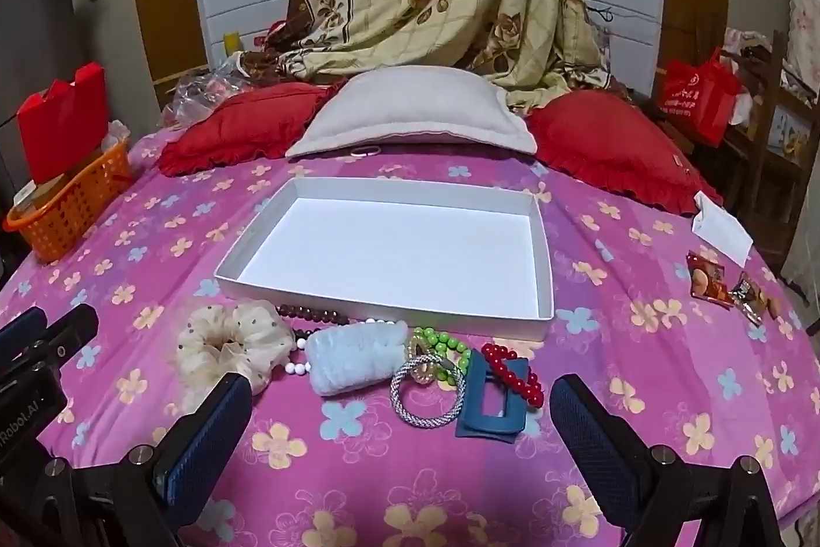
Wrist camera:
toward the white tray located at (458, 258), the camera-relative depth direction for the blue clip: farther
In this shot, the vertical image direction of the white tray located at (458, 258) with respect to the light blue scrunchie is up.
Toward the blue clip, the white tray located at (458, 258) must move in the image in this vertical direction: down.
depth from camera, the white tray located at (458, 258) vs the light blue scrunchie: farther
